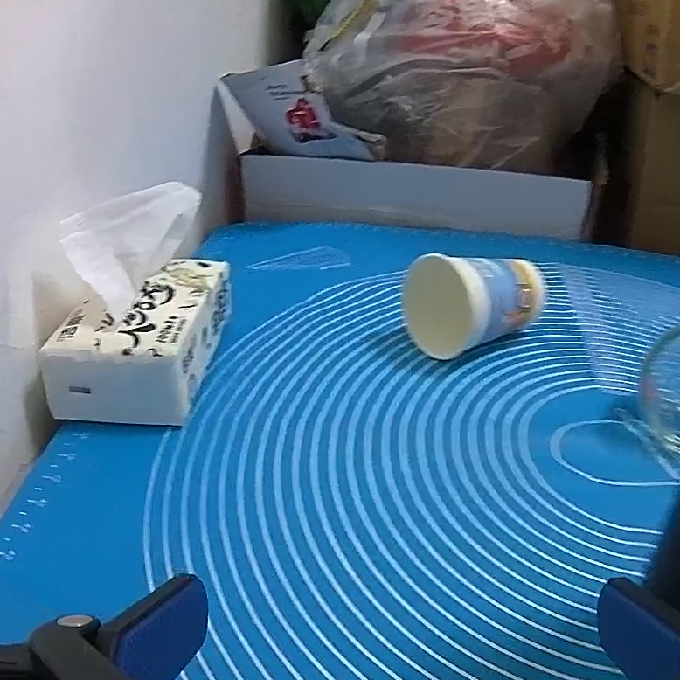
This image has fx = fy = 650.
gripper aperture needed for the paper cup at (474, 302), in cm?
about 6.1 cm

Estimate depth: the paper cup at (474, 302). Answer in cm.
about 39.9 cm

If you measured straight from the tissue box at (142, 345) to the paper cup at (474, 302) with a ruler, what would you get, in cm?
about 20.0 cm

What is the real-world size of the paper cup at (474, 302) at its longest, in cm?
about 9.8 cm

which one is more distant the tissue box at (142, 345) or the plastic bag at (464, 68)
the plastic bag

